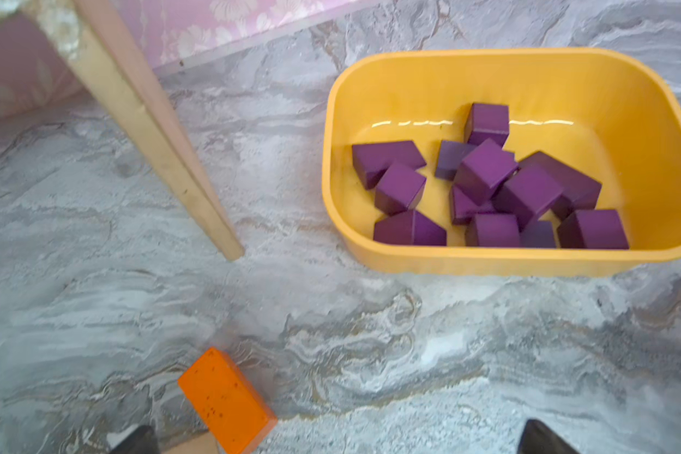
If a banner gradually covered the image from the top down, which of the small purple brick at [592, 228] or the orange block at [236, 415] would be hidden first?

the small purple brick

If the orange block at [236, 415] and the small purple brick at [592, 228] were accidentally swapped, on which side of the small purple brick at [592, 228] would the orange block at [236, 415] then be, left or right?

right

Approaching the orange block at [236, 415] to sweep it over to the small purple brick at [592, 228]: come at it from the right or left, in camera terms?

left

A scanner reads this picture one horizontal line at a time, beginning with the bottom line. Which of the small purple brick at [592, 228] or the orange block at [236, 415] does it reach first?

the orange block

